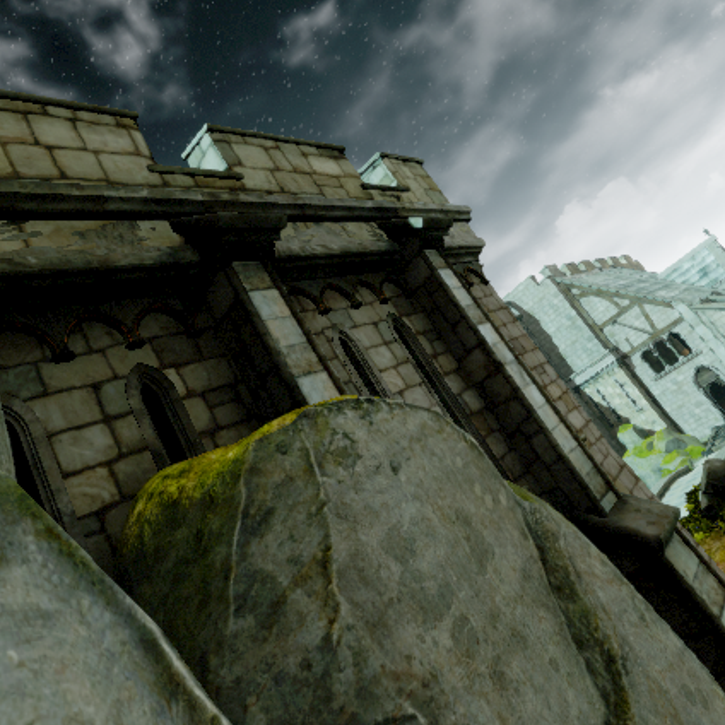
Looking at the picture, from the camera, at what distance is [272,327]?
4869 mm

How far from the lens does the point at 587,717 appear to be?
2870mm

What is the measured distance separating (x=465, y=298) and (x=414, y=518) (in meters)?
4.74

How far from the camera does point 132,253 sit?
4.68 meters

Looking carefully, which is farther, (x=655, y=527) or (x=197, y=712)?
(x=655, y=527)

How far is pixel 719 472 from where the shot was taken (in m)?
14.6

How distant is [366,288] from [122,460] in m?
3.64

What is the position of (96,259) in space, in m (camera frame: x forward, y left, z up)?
(4.45, 2.12, 0.85)

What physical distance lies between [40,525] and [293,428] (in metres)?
1.59

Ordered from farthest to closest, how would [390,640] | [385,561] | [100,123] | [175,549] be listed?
[100,123] → [175,549] → [385,561] → [390,640]

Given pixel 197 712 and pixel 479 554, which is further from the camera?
pixel 479 554

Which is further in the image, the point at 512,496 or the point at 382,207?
the point at 382,207

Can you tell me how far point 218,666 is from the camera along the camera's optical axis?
2517 millimetres

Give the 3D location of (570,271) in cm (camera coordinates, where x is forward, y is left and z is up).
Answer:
(3963, -1566, 696)

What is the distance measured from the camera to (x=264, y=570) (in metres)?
2.60

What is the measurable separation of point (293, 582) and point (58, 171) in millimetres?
4119

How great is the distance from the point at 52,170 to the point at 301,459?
371 centimetres

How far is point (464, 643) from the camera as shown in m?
2.66

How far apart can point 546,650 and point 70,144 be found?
5.41 meters

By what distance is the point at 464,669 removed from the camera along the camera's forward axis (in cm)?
258

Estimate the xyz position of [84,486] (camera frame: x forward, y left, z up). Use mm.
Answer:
(3805, 1785, -770)

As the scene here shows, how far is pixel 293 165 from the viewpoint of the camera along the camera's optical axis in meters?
7.00

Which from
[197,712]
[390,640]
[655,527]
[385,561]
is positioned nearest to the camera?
[197,712]
